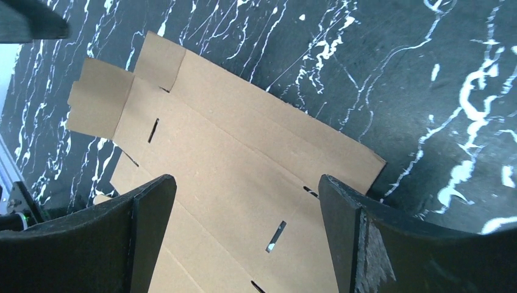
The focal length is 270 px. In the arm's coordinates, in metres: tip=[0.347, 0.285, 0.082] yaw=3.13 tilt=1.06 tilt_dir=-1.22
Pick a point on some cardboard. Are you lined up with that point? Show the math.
Cardboard: pixel (242, 149)
Going straight down, the gripper lands at: (291, 178)
Error right in the picture ≈ -0.044 m
Error up in the picture ≈ 0.024 m
Picture right, in the arm's axes = (cos(yaw), sin(yaw)) = (cos(3.13), sin(3.13)) = (-1.000, 0.012)
Picture up, in the arm's axes = (-sin(yaw), cos(yaw)) = (-0.012, -1.000)
Move = error right · picture right + error up · picture up = -0.044 · (-1.000, 0.012) + 0.024 · (-0.012, -1.000) = (0.044, -0.025) m
New position = tip + move = (0.347, 0.285) + (0.044, -0.025) = (0.391, 0.260) m
Length of the move = √(0.044² + (-0.025)²) = 0.051 m
Lined up (within 0.02 m)? 0.051 ≥ 0.02, so no
